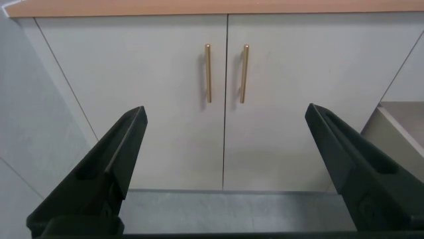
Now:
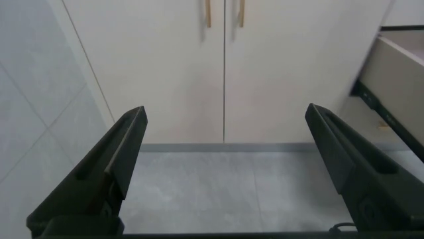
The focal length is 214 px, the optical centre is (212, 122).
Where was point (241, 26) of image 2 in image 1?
[242, 102]
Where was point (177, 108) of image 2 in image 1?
[176, 162]
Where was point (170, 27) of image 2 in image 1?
[170, 98]
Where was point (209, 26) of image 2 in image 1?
[209, 101]
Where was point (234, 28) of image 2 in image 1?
[234, 100]
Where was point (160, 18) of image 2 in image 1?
[160, 91]
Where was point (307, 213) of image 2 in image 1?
out of view
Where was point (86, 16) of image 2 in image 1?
[84, 88]
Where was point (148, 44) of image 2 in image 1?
[147, 111]
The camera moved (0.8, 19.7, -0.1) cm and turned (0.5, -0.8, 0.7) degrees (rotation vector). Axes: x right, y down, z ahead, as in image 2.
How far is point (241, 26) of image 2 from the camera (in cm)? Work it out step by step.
Same point in image 1: (242, 102)
Lens distortion: small
Corrected for the turn = (242, 102) rotated by (-0.5, 0.8, -0.7) degrees = (245, 103)
Shift in y = 103 - 26 = 77 px
Pixels from centre = 103 - 122 = -19 px
Depth = (focal length * move down - pixels from centre * move ahead) / shift = (214 * 19.7 - (-19) * (-0.1)) / 77 = (4215.8 - 1.9) / 77 = 4213.9 / 77 = 54.7 cm
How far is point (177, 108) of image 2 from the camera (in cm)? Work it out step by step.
Same point in image 1: (176, 162)
Lens distortion: small
Corrected for the turn = (176, 162) rotated by (-0.5, 0.8, -0.7) degrees = (180, 164)
Shift in y = 164 - 108 = 56 px
Pixels from centre = 164 - 122 = 42 px
Depth = (focal length * move down - pixels from centre * move ahead) / shift = (214 * 19.7 - 42 * (-0.1)) / 56 = (4215.8 - (-4.2)) / 56 = 4220 / 56 = 75.4 cm
